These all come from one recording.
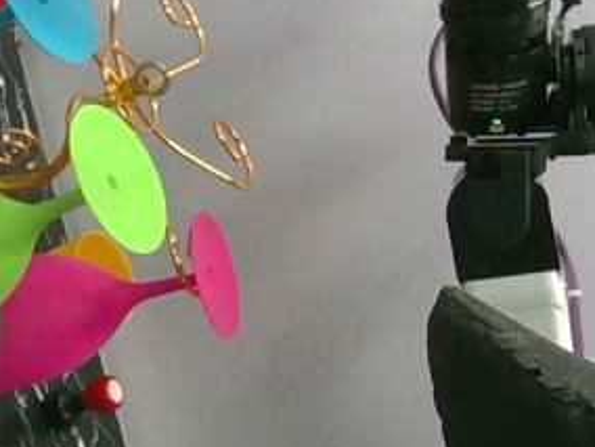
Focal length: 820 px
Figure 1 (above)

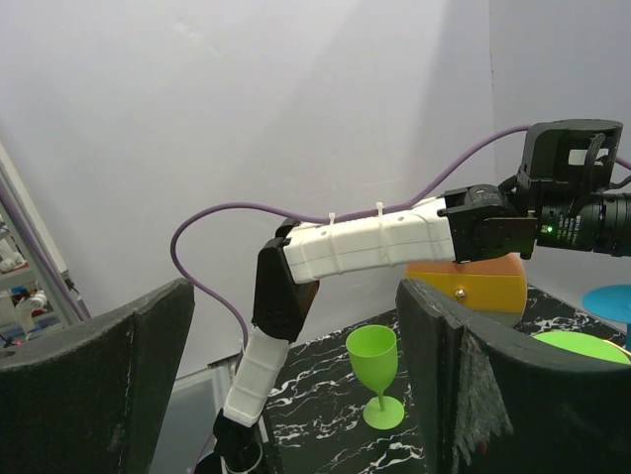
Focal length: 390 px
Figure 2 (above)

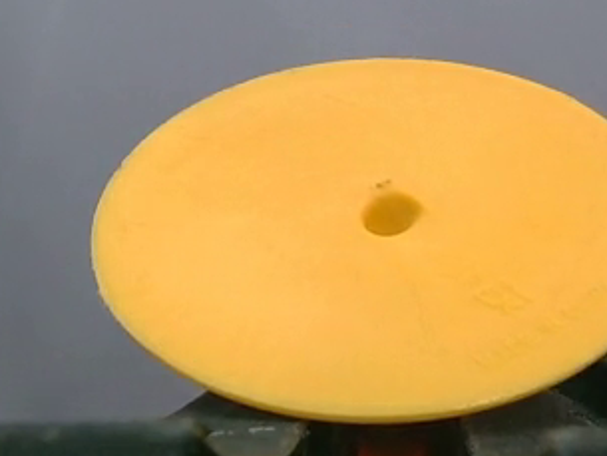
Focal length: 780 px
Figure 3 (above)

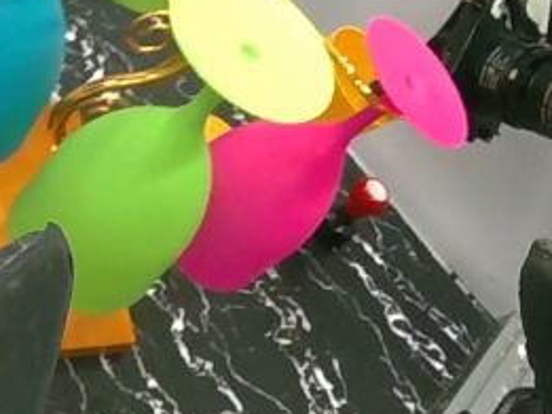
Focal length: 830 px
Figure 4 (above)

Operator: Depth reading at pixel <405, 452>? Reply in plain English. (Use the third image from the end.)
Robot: Roughly 62.4 cm.
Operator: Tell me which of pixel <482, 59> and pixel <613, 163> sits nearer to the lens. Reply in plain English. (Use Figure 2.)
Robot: Pixel <613, 163> is closer to the camera.
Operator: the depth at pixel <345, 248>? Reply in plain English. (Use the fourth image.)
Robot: Roughly 82.2 cm from the viewpoint.
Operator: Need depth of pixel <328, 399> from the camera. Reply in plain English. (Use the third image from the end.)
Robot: Depth: 76.4 cm.
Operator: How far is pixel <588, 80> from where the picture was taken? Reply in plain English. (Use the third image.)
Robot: 57.2 cm.
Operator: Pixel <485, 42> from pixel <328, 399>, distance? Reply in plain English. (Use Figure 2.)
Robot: Around 85.5 cm, point to point.
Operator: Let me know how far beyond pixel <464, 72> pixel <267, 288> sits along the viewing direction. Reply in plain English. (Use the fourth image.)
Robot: The gap is 17.1 cm.
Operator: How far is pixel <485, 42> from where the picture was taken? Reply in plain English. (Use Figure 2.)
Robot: Its depth is about 88.5 cm.
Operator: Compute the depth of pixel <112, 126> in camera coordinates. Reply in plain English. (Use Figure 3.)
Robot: About 68.9 cm from the camera.
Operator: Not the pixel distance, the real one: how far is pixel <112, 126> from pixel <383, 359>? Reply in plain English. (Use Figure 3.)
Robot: That's roughly 63.6 cm.
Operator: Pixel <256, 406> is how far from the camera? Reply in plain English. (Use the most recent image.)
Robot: Close to 66.1 cm.
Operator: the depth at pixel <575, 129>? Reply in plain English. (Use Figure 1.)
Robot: The depth is 46.6 cm.
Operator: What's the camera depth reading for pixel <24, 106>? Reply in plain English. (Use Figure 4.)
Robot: The depth is 38.7 cm.
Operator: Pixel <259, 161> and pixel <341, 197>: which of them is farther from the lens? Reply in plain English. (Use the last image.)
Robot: pixel <341, 197>
